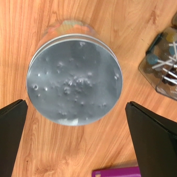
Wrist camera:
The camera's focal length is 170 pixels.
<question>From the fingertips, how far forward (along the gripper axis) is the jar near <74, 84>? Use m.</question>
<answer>~0.011 m.</answer>
